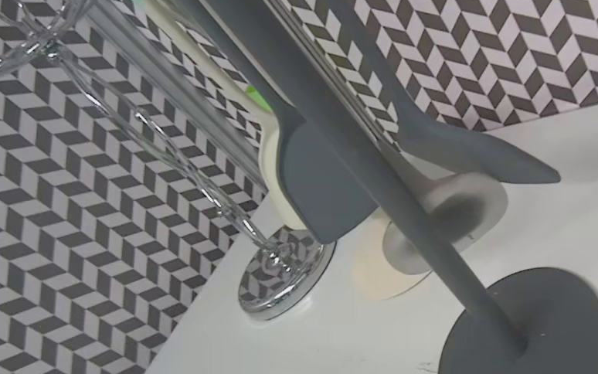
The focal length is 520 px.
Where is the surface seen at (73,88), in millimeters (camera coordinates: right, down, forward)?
(-289, -119, 813)

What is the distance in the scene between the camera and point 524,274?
37.8 cm

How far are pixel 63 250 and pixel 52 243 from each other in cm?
1.6

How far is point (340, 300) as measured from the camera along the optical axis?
52.3 cm

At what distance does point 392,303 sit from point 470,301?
0.15 meters

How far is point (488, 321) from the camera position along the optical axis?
32.5 centimetres

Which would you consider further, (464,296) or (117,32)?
(117,32)

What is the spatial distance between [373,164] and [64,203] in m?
0.62

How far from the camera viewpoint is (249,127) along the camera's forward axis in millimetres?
905

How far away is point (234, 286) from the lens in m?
0.69

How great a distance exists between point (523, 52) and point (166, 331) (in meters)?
0.63

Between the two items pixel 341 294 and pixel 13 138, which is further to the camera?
pixel 13 138

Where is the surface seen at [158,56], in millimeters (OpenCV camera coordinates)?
(-191, -175, 855)

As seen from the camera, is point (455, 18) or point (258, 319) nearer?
point (455, 18)

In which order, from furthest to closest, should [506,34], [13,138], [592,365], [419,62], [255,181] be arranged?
[255,181], [13,138], [419,62], [506,34], [592,365]

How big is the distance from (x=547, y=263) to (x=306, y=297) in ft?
0.89

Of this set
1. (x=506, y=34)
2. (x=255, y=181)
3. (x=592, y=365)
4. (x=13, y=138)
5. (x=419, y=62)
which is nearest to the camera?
(x=592, y=365)

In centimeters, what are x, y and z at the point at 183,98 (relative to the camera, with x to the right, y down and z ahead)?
(-16.2, -12.1, 87.5)

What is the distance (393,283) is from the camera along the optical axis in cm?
48.3

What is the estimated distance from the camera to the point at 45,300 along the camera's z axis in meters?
0.76

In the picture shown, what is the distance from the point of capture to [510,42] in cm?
50.6

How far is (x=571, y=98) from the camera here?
19.67 inches

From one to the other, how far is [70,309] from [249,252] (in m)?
0.24
